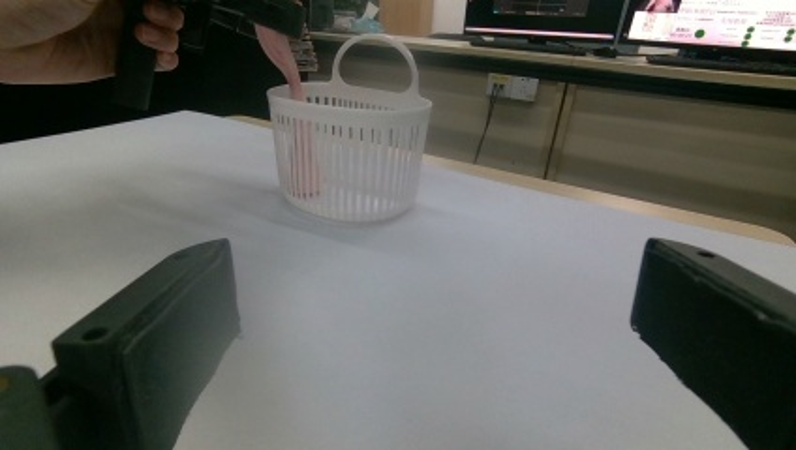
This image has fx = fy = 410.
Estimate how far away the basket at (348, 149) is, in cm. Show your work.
Physical span ≈ 12.3 cm
Opposite edges: (273, 122), (426, 132)
Span in the image = √((426 - 273)² + (132 - 122)²) = 153 px
Distance from the camera = focal length · physical span / span in the image = 410 · 12.3 / 153 = 33.0 cm
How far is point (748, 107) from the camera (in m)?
1.121
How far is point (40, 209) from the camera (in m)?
0.329
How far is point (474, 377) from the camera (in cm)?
20.1
